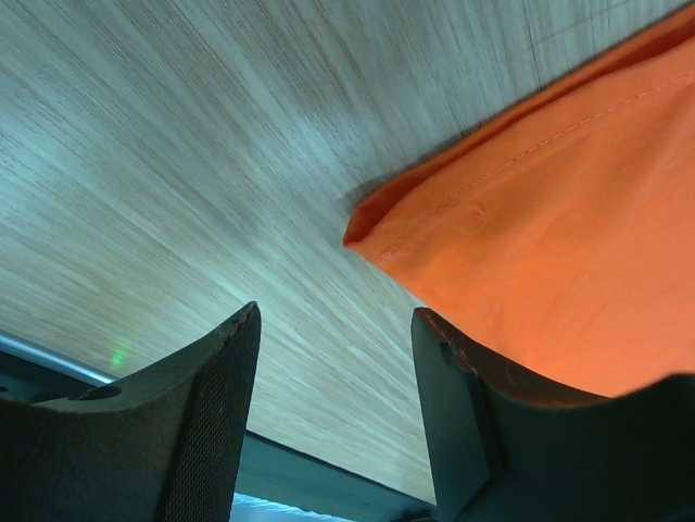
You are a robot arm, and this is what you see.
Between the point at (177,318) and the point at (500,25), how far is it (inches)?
Roughly 6.5 inches

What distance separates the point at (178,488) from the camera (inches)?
Roughly 2.9 inches

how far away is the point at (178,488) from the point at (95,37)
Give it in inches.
Roughly 4.0 inches

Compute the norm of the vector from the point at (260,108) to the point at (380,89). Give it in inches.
Roughly 1.3 inches

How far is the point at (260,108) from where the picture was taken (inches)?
Roughly 4.6 inches

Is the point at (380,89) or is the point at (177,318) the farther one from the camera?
The point at (177,318)

